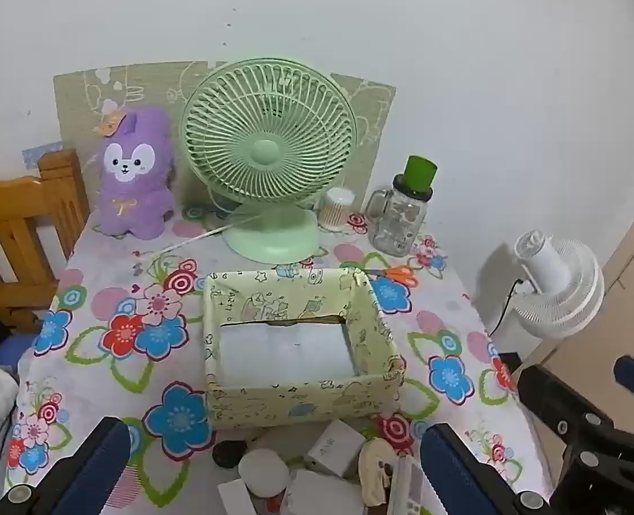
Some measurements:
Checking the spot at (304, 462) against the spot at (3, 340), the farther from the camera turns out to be the spot at (3, 340).
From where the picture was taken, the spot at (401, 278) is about 60 cm away.
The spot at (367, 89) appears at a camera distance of 57 cm.
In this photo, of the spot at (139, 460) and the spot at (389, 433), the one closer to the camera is the spot at (139, 460).
